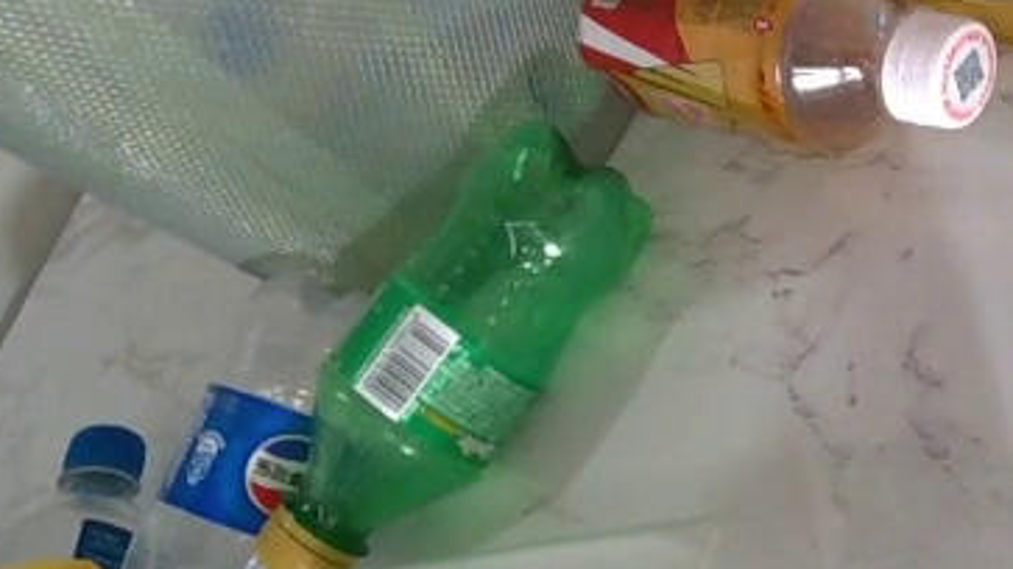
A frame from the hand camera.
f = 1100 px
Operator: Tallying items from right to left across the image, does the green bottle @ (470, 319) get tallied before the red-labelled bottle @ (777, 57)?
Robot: no
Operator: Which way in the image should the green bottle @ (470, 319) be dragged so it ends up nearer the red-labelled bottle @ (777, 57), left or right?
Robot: right
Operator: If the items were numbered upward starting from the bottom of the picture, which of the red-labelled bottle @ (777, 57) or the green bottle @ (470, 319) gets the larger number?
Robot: the red-labelled bottle
